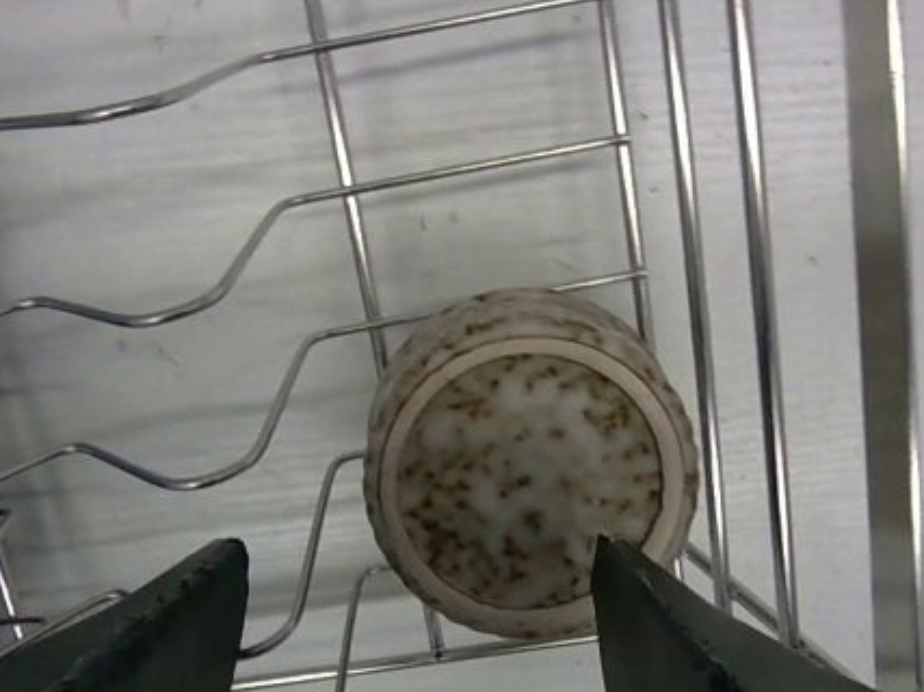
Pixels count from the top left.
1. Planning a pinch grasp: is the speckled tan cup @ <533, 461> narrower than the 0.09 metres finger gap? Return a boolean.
true
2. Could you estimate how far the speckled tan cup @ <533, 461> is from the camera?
0.163 metres, roughly.
